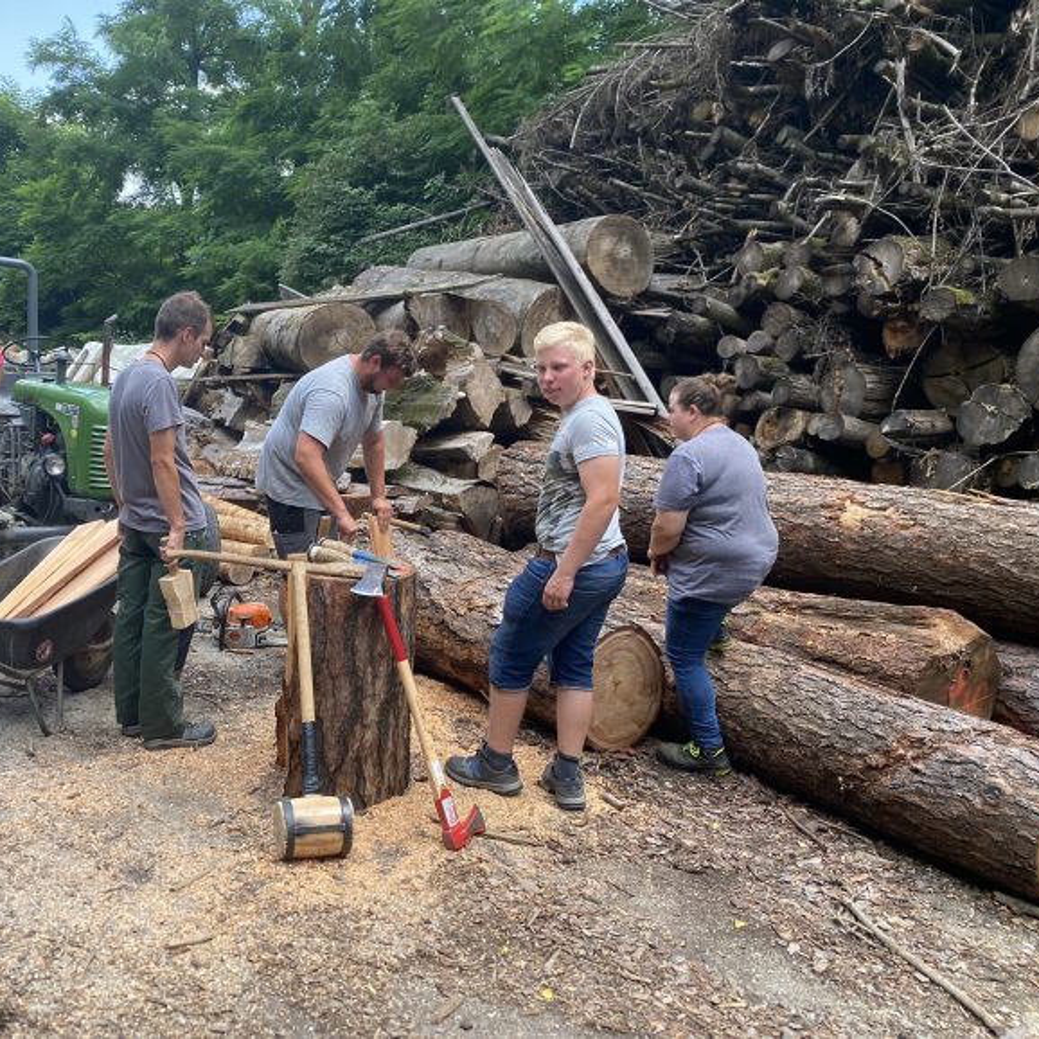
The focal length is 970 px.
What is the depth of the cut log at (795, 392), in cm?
696.5
